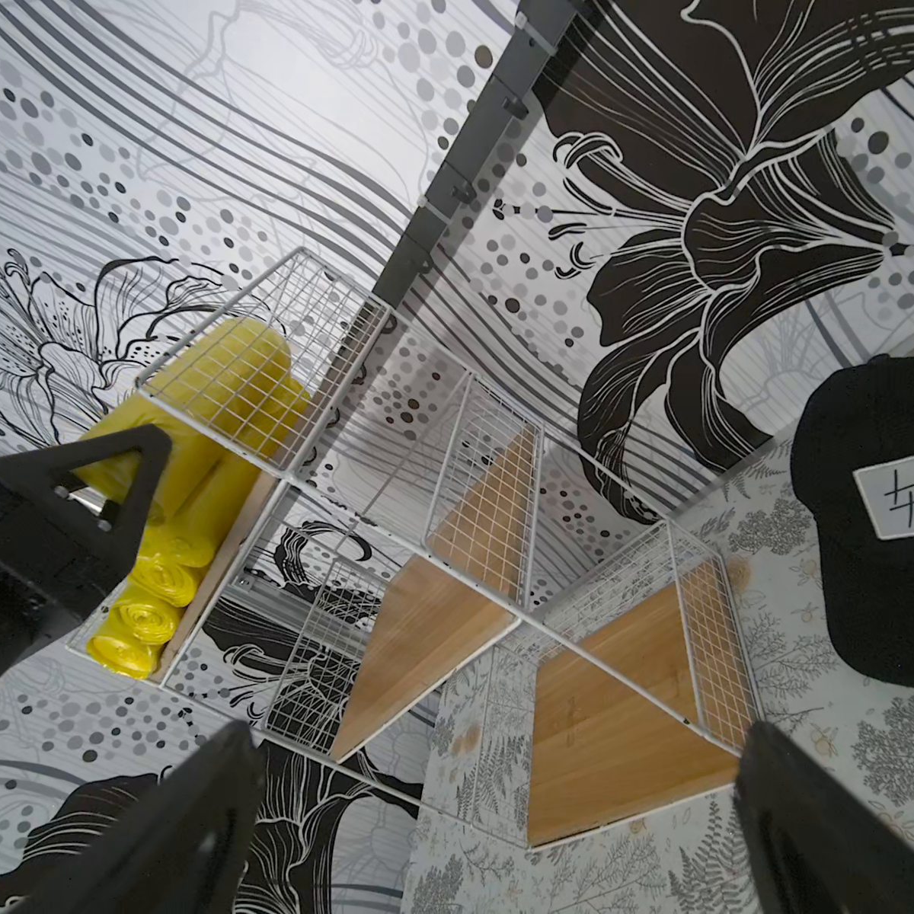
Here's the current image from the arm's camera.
What is the current distance between the fingertips and the yellow roll near (142, 611) (cm)? The gap is 38.1 cm.
